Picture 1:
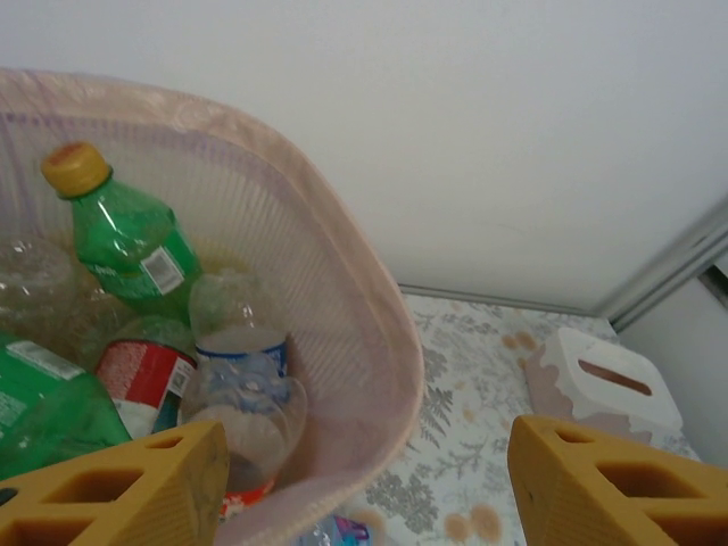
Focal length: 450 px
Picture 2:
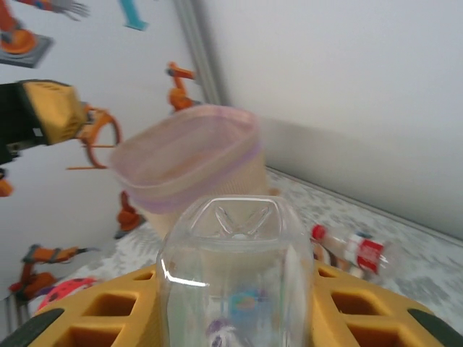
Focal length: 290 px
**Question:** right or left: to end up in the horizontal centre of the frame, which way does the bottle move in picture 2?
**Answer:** Left

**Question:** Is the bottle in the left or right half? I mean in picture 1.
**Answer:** Left

